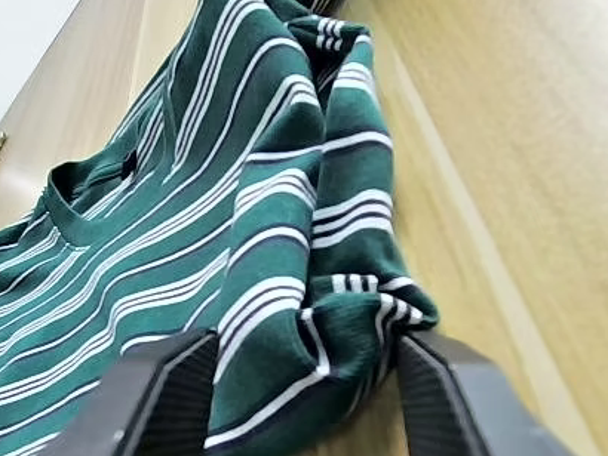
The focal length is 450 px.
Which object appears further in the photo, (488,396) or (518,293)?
(518,293)

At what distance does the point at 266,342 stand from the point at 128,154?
211 millimetres

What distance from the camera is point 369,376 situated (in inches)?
3.81

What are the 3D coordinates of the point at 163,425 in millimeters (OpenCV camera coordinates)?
(-22, 31, 67)

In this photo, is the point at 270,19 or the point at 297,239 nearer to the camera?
the point at 297,239

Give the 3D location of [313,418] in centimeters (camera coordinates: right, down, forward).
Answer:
(0.2, 4.4, 9.8)

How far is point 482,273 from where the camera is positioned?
3.94 inches

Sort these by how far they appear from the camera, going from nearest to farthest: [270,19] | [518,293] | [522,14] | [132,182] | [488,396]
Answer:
[488,396]
[518,293]
[522,14]
[270,19]
[132,182]

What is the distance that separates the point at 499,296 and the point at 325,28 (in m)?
0.125

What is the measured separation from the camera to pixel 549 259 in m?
0.092

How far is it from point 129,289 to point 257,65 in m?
0.103

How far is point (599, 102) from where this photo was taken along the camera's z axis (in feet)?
0.336

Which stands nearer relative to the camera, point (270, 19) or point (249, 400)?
point (249, 400)

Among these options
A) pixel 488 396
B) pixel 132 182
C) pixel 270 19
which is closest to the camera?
pixel 488 396

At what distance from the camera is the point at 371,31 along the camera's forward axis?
7.07 inches

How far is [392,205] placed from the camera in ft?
0.400

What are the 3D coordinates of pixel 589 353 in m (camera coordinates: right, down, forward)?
(0.052, 0.023, 0.080)

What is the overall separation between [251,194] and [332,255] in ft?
0.112

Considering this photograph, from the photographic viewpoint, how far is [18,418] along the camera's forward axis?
19.3cm

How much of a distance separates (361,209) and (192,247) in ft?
0.275

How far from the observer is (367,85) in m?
0.142

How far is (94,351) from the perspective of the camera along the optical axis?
0.595ft

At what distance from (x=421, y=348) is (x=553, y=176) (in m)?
0.049
